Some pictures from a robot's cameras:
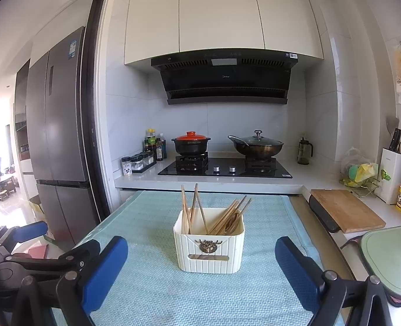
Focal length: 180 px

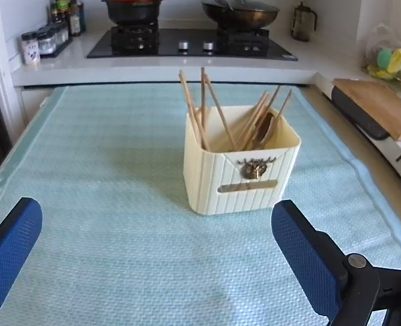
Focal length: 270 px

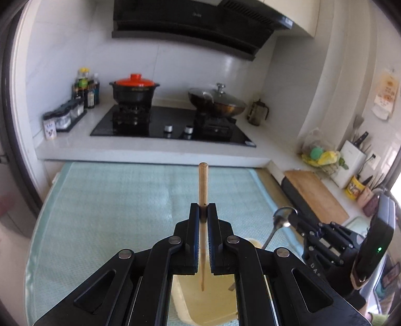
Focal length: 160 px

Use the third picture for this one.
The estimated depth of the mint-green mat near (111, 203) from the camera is 15 in.
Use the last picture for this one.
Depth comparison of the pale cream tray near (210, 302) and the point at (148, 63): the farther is the point at (148, 63).
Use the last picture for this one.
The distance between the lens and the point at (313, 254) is 5 in.
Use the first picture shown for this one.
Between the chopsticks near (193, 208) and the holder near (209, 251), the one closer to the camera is the holder.
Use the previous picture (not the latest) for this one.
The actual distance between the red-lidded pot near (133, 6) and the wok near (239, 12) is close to 15 in.
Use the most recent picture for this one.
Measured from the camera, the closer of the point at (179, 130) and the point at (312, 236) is the point at (312, 236).
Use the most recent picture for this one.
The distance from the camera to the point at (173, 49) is 31 in.
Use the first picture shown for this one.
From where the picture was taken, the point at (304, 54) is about 31 in away.
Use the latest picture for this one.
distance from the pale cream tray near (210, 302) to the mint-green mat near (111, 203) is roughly 14 in
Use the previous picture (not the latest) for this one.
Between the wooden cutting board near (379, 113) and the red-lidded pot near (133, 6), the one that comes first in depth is the wooden cutting board.
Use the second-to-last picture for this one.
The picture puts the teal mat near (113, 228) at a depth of 15 in.
